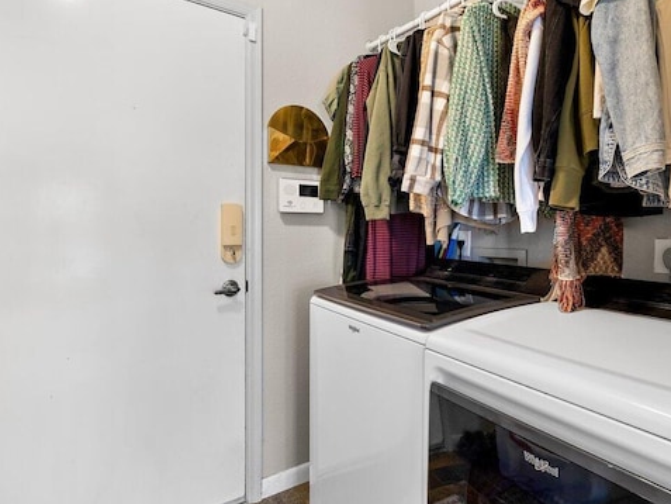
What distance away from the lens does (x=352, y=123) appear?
65.5 inches

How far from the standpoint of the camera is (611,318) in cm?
96

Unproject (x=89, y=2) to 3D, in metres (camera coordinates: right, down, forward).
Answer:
(-0.86, -0.89, 1.48)

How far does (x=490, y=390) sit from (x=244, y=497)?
1.50 m

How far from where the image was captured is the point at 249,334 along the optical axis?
1813mm

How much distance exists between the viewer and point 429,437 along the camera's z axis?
96cm

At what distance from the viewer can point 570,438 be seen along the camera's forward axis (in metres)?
0.65

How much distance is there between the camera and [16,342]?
144cm

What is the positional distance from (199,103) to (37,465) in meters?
1.42

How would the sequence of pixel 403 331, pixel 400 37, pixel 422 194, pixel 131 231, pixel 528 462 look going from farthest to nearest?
pixel 400 37 > pixel 131 231 > pixel 422 194 > pixel 403 331 > pixel 528 462

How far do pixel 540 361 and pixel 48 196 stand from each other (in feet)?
5.27

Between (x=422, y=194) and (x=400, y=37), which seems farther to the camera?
(x=400, y=37)

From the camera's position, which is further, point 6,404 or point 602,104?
point 6,404

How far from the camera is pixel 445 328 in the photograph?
0.97 meters

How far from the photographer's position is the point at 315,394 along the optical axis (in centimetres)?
154

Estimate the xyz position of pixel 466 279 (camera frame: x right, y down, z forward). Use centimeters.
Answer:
(56, 11, 159)

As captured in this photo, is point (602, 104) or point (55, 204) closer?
point (602, 104)

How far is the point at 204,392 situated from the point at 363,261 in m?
0.88

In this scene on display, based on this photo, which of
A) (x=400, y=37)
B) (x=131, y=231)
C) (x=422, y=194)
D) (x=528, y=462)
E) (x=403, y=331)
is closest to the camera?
(x=528, y=462)

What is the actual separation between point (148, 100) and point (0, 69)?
0.41 metres

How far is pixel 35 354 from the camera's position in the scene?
1.47 meters

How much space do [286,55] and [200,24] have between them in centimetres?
37

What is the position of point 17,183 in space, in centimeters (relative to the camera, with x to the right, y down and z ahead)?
(-104, -23, 142)
